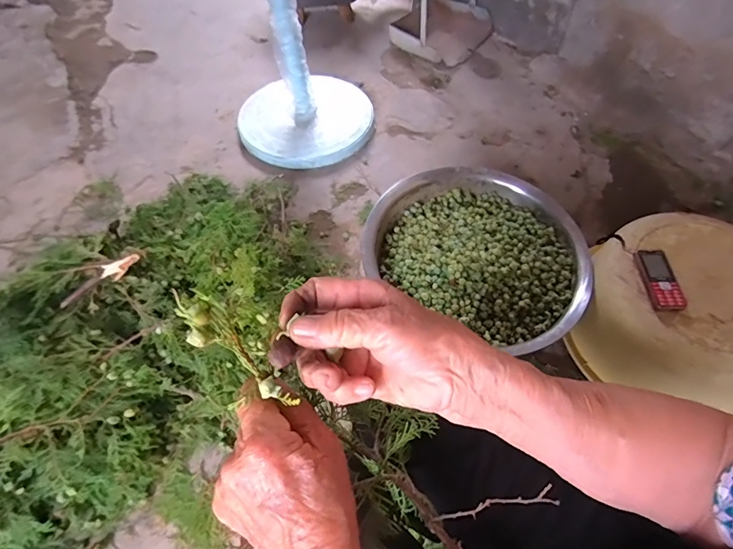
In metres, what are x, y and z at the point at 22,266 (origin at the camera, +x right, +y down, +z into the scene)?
(-0.776, -0.018, 1.058)

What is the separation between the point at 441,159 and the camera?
1.242m

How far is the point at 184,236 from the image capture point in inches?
39.49

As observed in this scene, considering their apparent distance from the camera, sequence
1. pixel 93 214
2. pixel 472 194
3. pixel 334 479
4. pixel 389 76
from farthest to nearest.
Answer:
pixel 389 76 → pixel 93 214 → pixel 472 194 → pixel 334 479

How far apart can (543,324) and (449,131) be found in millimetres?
743

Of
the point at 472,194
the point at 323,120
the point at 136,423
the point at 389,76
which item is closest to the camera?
the point at 136,423

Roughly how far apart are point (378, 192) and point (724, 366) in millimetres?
842

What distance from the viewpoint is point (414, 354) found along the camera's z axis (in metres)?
0.248

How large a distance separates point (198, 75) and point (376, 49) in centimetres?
62.3

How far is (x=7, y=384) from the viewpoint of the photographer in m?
0.677

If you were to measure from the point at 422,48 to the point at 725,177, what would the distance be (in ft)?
3.247

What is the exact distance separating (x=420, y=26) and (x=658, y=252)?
1.099m

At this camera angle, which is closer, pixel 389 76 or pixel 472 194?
pixel 472 194

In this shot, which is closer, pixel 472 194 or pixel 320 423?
pixel 320 423

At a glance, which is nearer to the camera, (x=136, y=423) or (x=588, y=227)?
(x=136, y=423)

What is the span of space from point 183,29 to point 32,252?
107.5 cm

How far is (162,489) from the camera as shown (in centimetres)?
78.3

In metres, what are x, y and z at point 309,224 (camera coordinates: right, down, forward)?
(-0.141, -0.130, 1.125)

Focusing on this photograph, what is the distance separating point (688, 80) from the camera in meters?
0.969

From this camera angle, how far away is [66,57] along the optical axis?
154.0 centimetres

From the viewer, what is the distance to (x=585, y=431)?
0.259m

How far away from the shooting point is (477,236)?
2.838ft

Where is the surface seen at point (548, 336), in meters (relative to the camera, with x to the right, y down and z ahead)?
(0.331, 0.113, 0.752)
